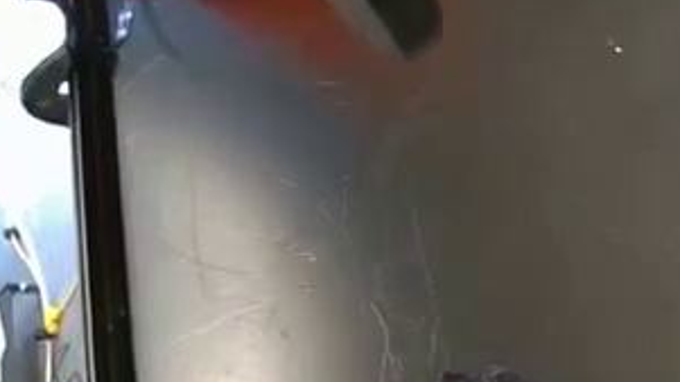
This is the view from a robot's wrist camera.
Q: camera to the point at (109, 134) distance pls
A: 0.547 m
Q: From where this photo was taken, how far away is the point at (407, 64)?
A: 0.304 m
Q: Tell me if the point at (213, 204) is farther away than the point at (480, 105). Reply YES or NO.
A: YES
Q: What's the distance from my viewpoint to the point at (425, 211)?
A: 0.284 m
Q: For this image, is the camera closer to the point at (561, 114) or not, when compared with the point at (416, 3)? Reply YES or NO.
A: NO
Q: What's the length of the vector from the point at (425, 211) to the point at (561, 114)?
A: 0.068 m
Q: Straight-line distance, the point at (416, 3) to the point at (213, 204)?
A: 0.325 m
